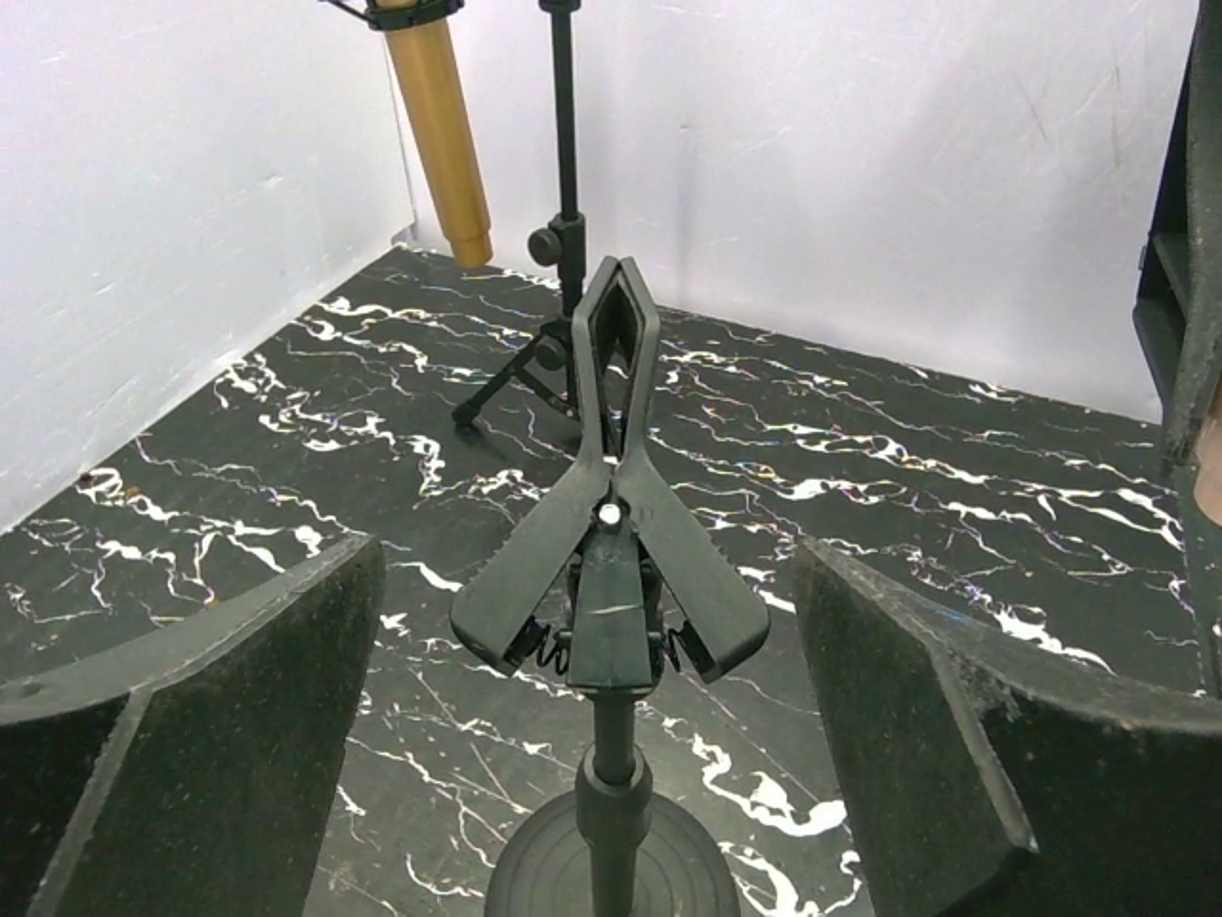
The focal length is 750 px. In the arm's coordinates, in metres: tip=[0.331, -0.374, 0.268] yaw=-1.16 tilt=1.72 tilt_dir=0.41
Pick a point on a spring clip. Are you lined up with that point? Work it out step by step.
Spring clip: at (611, 518)
Going straight down, the gripper lands at: (587, 555)
Offset right in the image ~ 0.004 m
Offset up in the image ~ -0.011 m, ignoring height (the point only appears above the landing spot because of the viewpoint)
Image right, in the arm's axes = (cos(yaw), sin(yaw)) = (cos(-1.16), sin(-1.16)) = (0.399, -0.917)
Image up, in the arm's axes = (-sin(yaw), cos(yaw)) = (0.917, 0.399)
Move = offset right * image right + offset up * image up = 0.004 * (0.399, -0.917) + (-0.011) * (0.917, 0.399) = (-0.008, -0.008) m
New position = tip + move = (0.331, -0.374) + (-0.008, -0.008) = (0.323, -0.382) m
Length of the move = sqrt((-0.008)**2 + (-0.008)**2) = 0.011 m
Lined up (within 0.02 m)? 0.011 < 0.02, so yes
